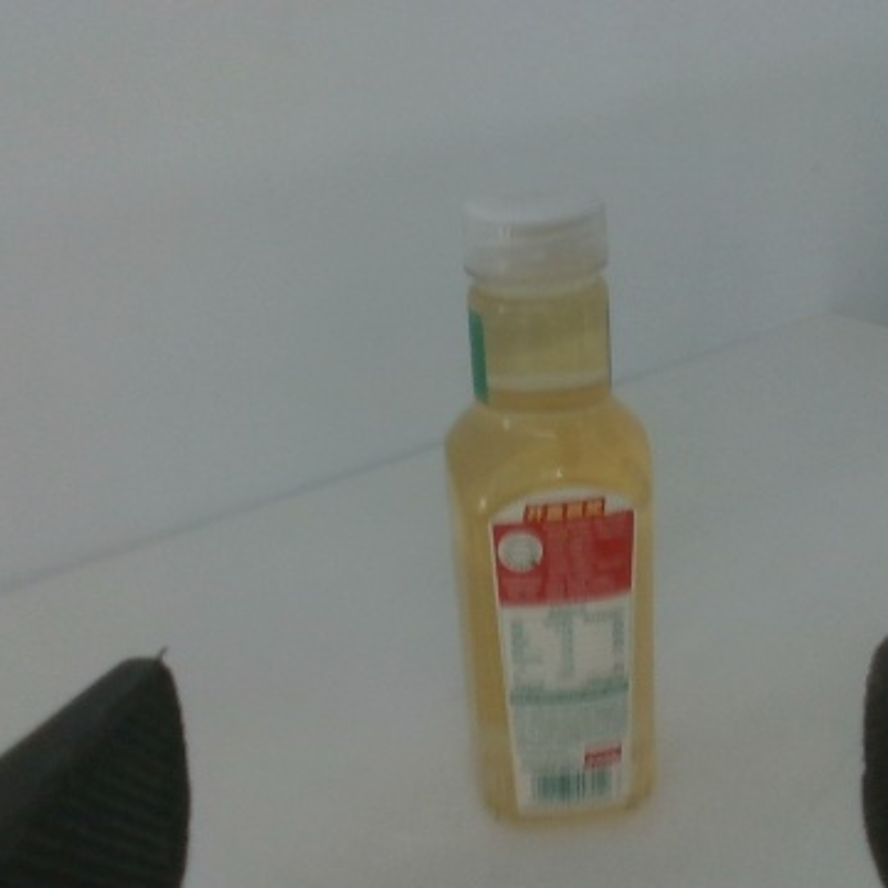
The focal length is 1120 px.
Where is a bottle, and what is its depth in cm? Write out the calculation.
Pixel: (548, 447)
Opposite edges: (453, 516), (650, 499)
Apparent span = sqrt((650 - 453)^2 + (516 - 499)^2) = 198 px
Real span: about 5.7 cm
Depth = focal length * real span / apparent span = 1120 * 5.7 / 198 = 32.2 cm
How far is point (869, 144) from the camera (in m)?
0.792
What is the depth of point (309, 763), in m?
0.421
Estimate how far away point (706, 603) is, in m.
0.494
